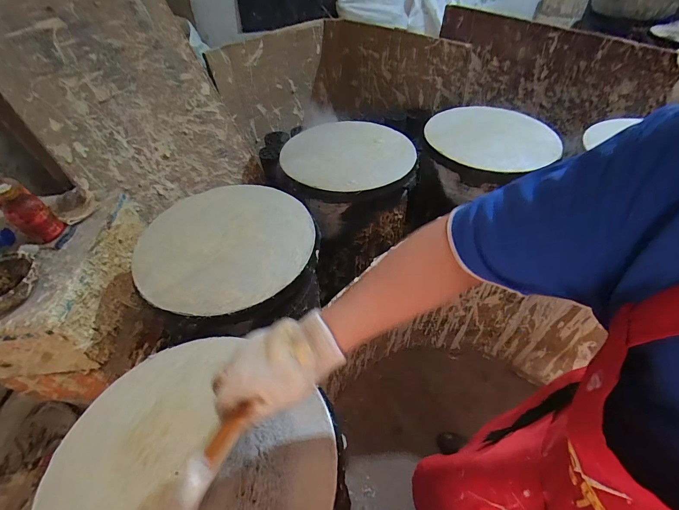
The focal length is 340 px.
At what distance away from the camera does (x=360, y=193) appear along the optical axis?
2.886 ft

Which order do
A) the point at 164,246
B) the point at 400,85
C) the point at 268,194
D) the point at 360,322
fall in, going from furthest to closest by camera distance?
the point at 400,85
the point at 268,194
the point at 164,246
the point at 360,322

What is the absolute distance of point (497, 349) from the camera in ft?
4.624

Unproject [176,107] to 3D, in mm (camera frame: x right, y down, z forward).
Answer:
(-623, -564, 1312)

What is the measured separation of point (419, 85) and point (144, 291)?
1.408m

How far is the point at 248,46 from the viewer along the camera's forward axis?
1.405 m

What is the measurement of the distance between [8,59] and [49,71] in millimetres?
98

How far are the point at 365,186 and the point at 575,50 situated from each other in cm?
116.0

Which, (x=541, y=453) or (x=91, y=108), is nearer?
(x=541, y=453)

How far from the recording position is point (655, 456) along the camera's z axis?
8.85 inches

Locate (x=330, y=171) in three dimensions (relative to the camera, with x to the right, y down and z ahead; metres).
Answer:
(-0.025, -0.224, 0.918)

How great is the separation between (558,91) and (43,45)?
75.70 inches

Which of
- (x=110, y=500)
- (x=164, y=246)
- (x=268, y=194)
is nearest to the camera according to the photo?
(x=110, y=500)

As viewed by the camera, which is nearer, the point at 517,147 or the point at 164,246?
the point at 164,246

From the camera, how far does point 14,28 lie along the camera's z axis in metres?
1.076

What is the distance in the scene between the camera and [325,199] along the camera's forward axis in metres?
0.918

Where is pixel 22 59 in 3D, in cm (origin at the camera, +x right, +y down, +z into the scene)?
(-101.3, -62.5, 109.4)

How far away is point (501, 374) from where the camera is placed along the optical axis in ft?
4.552

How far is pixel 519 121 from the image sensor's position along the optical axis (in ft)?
3.535

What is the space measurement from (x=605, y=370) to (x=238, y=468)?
1.427 feet

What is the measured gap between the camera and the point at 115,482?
45.1 centimetres

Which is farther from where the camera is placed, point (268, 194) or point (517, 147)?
point (517, 147)

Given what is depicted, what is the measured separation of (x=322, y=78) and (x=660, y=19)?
1.858 m
